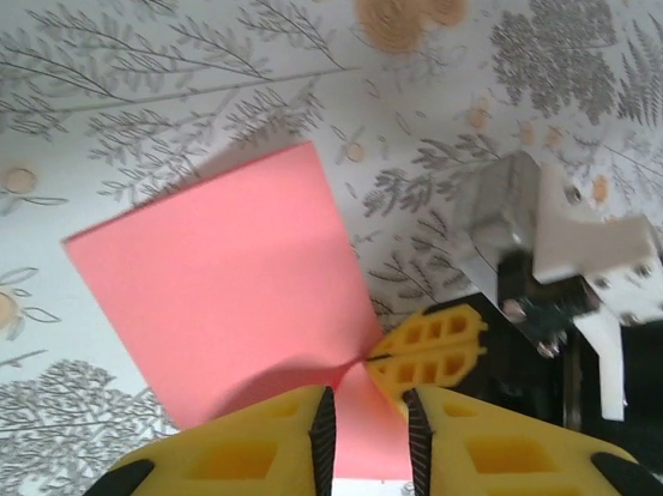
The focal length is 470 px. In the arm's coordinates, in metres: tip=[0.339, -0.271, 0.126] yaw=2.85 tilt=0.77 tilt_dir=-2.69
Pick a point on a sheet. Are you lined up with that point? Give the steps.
Sheet: at (221, 278)
Spot straight below the gripper: (208, 336)
Gap right in the picture ≈ 0.005 m
Gap up in the picture ≈ 0.022 m
Picture right, in the arm's axes = (cos(yaw), sin(yaw)) = (cos(2.85), sin(2.85)) = (-0.958, 0.287)
Picture up, in the arm's axes = (-sin(yaw), cos(yaw)) = (-0.287, -0.958)
Move = gap right · picture right + gap up · picture up = 0.005 · (-0.958, 0.287) + 0.022 · (-0.287, -0.958) = (-0.011, -0.020) m
Target = tip + move = (0.339, -0.271) + (-0.011, -0.020) = (0.328, -0.291) m
Distance to move = √((-0.011)² + (-0.020)²) = 0.023 m
Lined up (within 0.02 m)? 0.023 ≥ 0.02, so no
